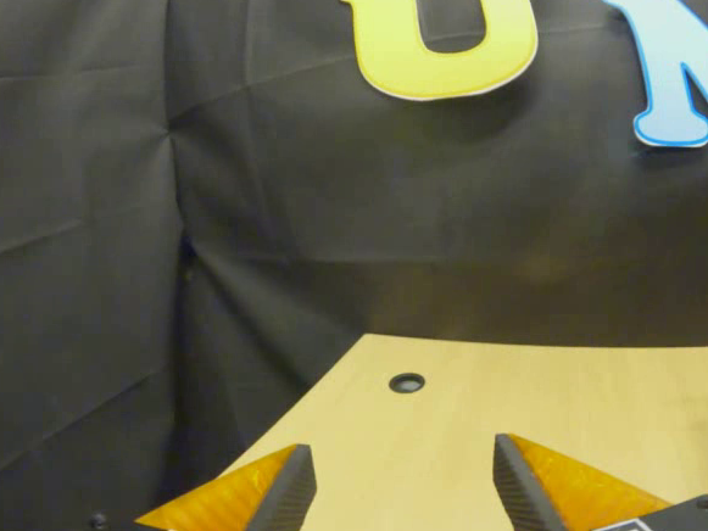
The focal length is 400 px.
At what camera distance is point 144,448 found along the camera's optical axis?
0.698 meters

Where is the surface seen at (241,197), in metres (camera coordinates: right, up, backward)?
(-0.229, 0.155, -0.759)

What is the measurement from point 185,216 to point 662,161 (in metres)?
0.941

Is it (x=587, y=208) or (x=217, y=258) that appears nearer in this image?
(x=587, y=208)

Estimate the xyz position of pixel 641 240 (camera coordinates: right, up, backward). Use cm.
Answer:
(41.0, 4.4, -45.0)

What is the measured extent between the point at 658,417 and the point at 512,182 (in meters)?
0.435

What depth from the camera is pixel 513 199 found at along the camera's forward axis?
1.726 ft

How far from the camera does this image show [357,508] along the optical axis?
34.1 cm

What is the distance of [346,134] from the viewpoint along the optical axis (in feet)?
2.038

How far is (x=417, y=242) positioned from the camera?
613 millimetres

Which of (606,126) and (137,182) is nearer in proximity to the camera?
(606,126)

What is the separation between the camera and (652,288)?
0.460 metres

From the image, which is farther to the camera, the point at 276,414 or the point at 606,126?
the point at 276,414

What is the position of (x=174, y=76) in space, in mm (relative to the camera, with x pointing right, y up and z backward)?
(-452, 525, -784)

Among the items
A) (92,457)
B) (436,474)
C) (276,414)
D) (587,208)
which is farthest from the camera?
(276,414)

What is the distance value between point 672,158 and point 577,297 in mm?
283

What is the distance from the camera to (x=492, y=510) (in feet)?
1.002

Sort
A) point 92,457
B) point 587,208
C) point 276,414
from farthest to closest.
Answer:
1. point 276,414
2. point 92,457
3. point 587,208

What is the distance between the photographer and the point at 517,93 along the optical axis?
0.480 m

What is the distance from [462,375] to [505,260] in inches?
8.40

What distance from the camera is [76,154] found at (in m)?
0.598

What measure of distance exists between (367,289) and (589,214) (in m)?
0.391

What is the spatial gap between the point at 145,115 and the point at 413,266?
0.704m
